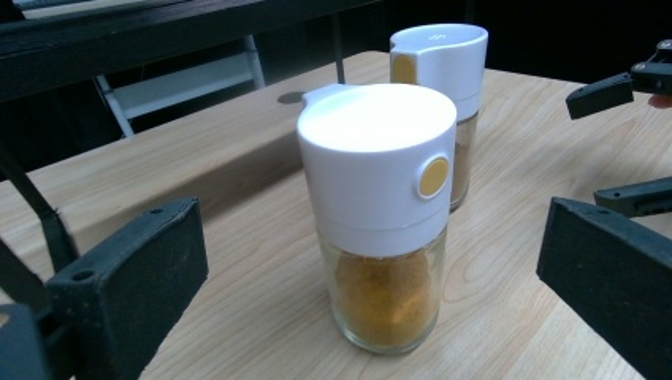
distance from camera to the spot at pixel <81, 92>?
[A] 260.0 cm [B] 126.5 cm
B
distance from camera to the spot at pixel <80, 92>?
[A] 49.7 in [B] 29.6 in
A
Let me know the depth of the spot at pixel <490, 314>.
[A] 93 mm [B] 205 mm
B
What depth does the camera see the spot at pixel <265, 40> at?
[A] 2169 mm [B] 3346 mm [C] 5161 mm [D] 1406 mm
D
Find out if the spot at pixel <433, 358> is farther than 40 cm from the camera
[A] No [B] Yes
A
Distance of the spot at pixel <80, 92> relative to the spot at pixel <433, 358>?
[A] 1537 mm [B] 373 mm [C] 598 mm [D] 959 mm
A
